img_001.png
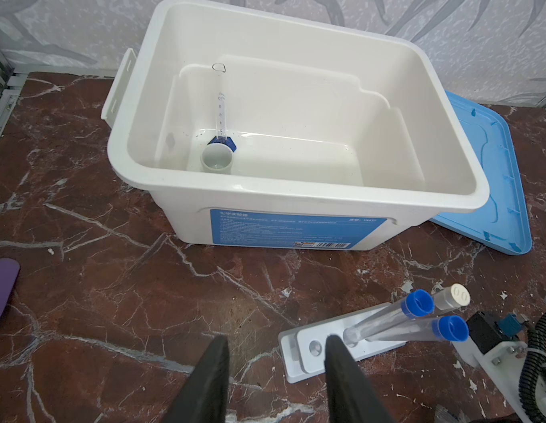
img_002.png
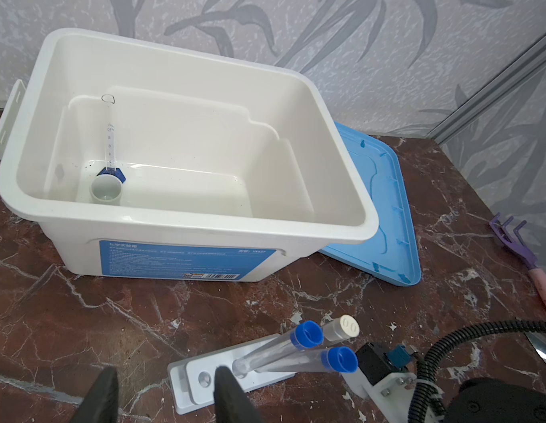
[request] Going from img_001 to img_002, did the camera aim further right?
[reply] yes
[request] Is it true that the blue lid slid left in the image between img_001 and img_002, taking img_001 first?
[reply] yes
